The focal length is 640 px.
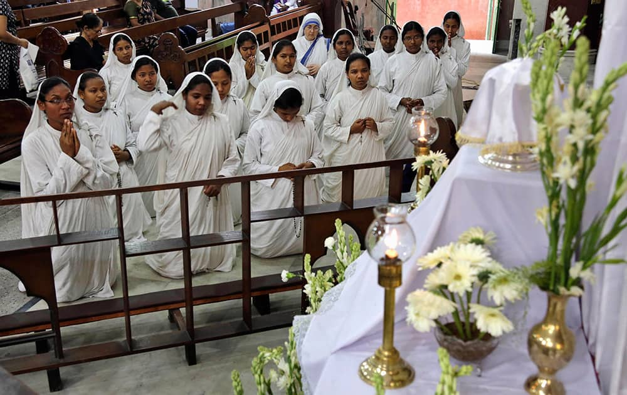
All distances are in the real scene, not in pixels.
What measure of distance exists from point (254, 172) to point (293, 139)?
1.33 feet

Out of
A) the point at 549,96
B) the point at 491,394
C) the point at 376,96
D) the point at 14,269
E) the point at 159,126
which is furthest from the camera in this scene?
the point at 376,96

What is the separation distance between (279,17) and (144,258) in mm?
5543

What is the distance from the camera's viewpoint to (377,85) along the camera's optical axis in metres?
6.62

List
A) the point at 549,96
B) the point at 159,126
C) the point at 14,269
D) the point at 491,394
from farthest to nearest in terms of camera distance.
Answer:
the point at 159,126 → the point at 14,269 → the point at 491,394 → the point at 549,96

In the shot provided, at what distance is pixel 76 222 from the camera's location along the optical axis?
4371 mm

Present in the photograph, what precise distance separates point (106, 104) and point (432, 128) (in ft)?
11.4

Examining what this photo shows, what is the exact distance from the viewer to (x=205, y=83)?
447cm

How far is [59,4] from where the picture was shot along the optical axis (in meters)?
8.79

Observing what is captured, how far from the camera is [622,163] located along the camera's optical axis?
1.59 meters

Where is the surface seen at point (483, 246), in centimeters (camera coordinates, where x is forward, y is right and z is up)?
(178, 47, -14)

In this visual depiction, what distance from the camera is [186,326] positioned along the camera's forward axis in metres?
3.74

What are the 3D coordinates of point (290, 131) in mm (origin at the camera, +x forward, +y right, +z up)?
(5094, -182, 521)

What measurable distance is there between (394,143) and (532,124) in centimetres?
528

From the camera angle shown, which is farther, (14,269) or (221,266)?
(221,266)

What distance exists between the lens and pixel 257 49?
6922 mm

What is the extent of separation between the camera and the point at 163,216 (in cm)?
484

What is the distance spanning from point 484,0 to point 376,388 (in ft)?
64.9

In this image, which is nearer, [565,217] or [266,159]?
[565,217]

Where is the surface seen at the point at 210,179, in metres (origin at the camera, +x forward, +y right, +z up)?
(3.38, -0.54, 0.09)

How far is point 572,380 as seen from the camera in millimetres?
1710

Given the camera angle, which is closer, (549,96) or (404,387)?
(549,96)

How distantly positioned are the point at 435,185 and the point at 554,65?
22.5 inches
